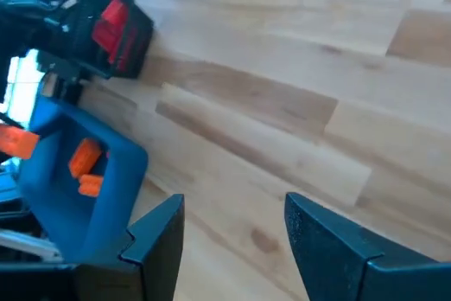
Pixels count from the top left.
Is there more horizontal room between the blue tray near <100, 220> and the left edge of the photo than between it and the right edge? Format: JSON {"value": "no"}
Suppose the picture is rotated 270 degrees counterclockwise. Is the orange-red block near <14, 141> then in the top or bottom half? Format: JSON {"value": "top"}
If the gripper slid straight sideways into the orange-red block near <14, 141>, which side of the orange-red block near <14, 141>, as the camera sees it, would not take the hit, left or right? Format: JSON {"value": "left"}
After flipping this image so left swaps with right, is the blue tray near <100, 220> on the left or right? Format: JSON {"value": "right"}
